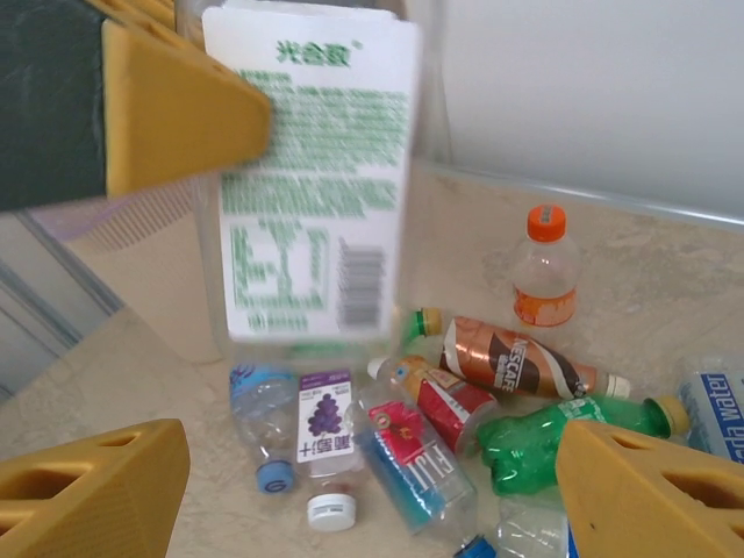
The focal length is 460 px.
Q1. If you're looking at the brown Nescafe bottle at [516, 357] in the image and want to look at the held bottle at [315, 176] next, which way do you shift your gaze, left or right?
A1. Left

Q2. If the brown Nescafe bottle at [516, 357] tows the held bottle at [315, 176] behind it, which way is the pair heading in the image, left or right?
A2. Right

